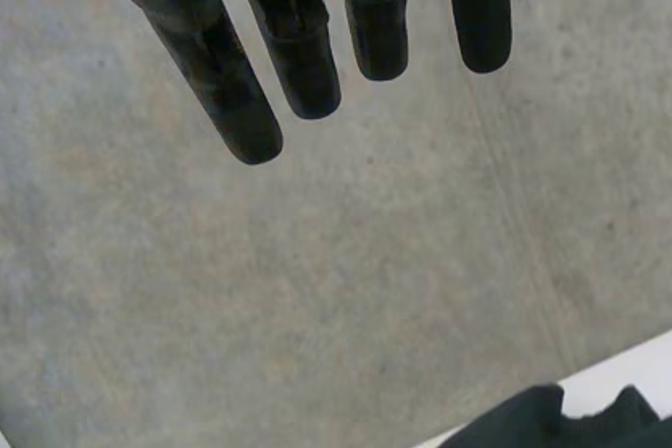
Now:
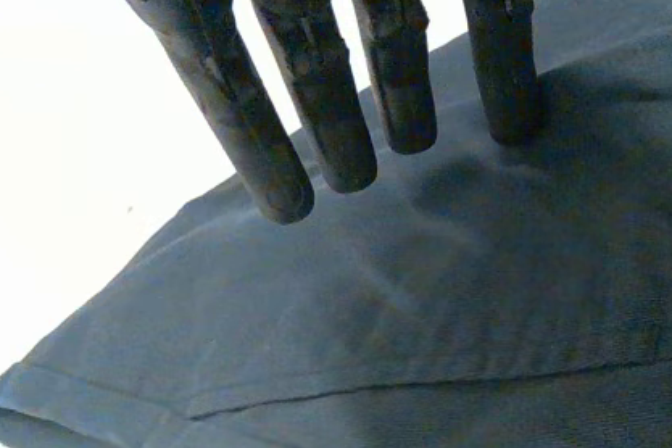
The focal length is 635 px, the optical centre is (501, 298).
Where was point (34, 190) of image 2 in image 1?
[319, 338]
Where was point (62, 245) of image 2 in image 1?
[320, 385]
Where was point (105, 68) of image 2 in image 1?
[406, 258]
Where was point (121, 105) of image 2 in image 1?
[406, 288]
